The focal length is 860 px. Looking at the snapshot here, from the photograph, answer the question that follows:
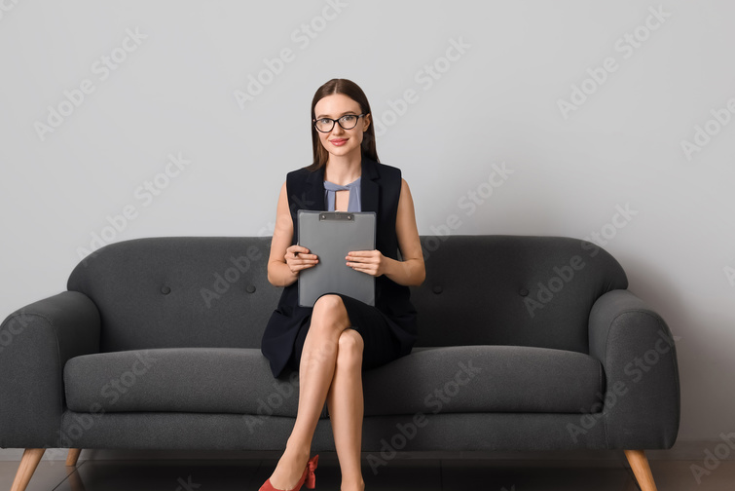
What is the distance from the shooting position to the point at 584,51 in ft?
10.8

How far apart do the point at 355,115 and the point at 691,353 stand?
5.39 ft

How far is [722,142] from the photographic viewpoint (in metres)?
3.26

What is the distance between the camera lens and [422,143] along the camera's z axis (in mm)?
3337

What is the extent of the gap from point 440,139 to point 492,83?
0.29 m

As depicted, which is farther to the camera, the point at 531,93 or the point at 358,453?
the point at 531,93

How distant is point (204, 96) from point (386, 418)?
1.51 m

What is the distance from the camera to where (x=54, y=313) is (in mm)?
2720

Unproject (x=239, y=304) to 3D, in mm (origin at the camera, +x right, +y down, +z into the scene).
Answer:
(-470, 217, 3159)

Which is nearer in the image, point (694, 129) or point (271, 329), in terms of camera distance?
point (271, 329)

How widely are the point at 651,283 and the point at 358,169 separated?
50.7 inches

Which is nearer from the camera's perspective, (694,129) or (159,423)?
(159,423)

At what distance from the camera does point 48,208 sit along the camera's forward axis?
3371mm

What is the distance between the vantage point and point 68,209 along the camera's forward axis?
337 cm

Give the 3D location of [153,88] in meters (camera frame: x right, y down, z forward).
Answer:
(-0.84, -0.62, 3.36)

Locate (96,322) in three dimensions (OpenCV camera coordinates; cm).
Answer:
(-97, 28, 307)

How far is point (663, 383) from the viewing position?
2.57 metres

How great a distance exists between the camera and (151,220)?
11.1 feet

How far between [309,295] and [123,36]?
1.44 meters

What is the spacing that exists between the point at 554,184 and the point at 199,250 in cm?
138

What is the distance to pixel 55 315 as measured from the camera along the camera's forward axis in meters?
2.72
